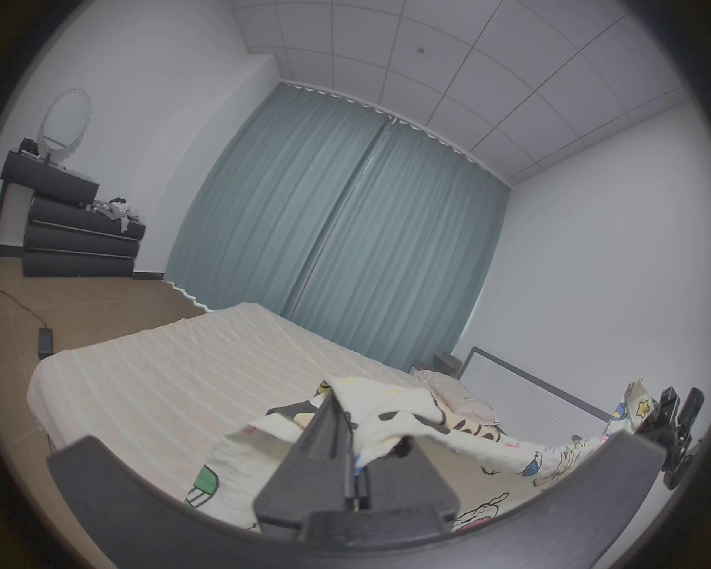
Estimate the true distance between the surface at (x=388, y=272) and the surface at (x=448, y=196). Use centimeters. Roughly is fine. About 111 cm
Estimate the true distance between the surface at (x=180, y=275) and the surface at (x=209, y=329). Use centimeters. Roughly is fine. About 155 cm
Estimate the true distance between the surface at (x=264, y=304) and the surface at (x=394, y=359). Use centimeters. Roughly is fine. About 138 cm
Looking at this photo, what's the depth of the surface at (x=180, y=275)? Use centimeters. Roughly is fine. About 166 cm
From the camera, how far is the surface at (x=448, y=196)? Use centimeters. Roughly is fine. About 187 cm
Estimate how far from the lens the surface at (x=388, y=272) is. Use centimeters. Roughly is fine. About 181 cm
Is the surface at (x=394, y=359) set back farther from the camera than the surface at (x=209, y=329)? Yes
